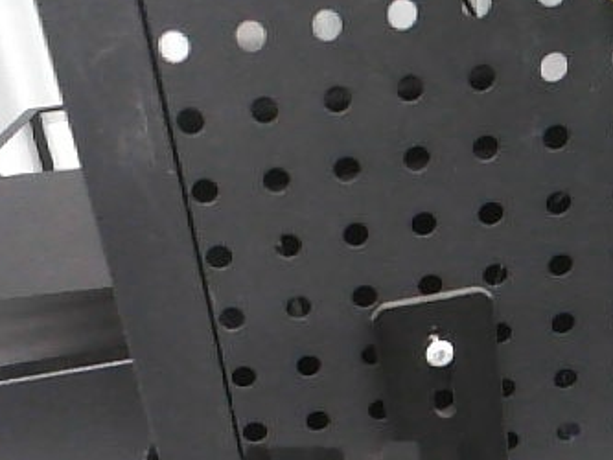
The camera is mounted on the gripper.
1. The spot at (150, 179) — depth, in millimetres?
205 millimetres
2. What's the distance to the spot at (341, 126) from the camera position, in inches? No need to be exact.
8 inches
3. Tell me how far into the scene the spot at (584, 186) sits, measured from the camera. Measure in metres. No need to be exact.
0.21 metres
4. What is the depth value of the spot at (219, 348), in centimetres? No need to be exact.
22 centimetres
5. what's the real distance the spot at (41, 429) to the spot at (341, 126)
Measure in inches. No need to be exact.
5 inches
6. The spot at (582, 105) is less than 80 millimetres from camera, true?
nope
